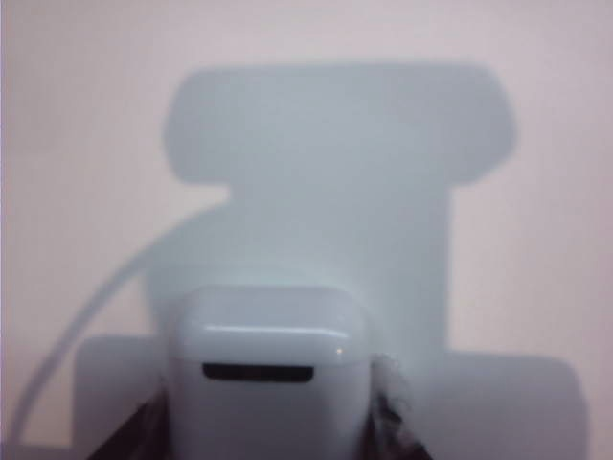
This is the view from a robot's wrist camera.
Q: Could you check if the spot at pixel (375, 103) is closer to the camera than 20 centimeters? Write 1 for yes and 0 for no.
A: 1
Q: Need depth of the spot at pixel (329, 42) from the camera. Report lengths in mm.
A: 107 millimeters
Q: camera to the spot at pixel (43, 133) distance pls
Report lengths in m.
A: 0.114 meters
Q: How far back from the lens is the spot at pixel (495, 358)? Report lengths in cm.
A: 10.3 centimeters
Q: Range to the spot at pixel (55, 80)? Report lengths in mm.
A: 114 millimeters
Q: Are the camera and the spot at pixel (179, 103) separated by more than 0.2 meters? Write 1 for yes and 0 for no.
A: 0
